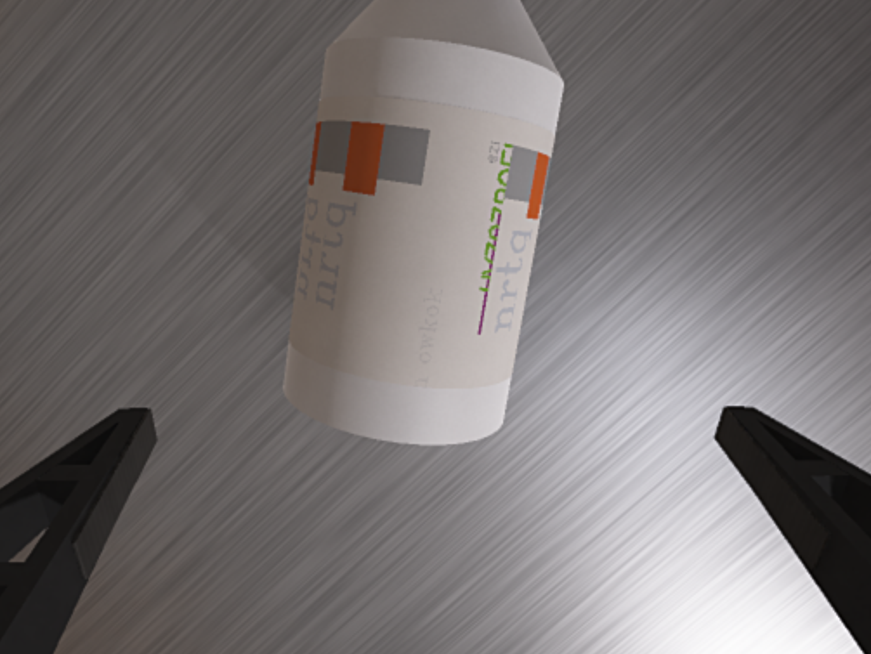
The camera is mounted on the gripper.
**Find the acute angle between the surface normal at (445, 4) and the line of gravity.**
37 degrees

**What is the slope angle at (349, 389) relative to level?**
20 degrees

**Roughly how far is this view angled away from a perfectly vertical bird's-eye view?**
13 degrees

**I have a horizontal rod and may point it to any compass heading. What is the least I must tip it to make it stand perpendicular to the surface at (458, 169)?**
79 degrees

